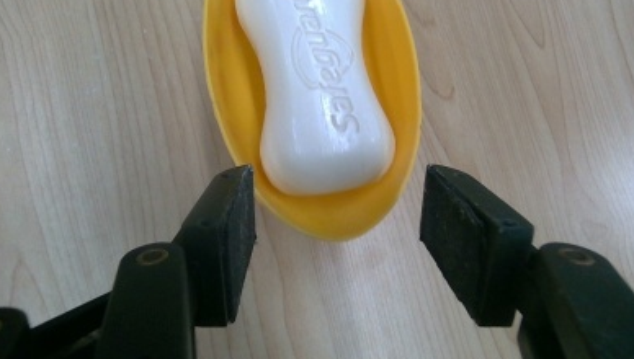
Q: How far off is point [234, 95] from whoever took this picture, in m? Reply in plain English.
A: Seen from the camera, point [234, 95] lies at a depth of 0.140 m.
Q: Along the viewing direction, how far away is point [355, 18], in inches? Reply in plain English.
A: Point [355, 18] sits 5.4 in from the camera.
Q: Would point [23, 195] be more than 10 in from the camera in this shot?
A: no
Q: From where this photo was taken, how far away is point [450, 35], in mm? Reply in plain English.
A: Point [450, 35] appears at a camera distance of 192 mm.
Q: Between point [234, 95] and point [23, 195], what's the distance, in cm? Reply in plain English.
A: Point [234, 95] and point [23, 195] are 11.3 cm apart.
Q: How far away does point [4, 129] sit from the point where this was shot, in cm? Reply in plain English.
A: The distance between the lens and point [4, 129] is 16.3 cm.
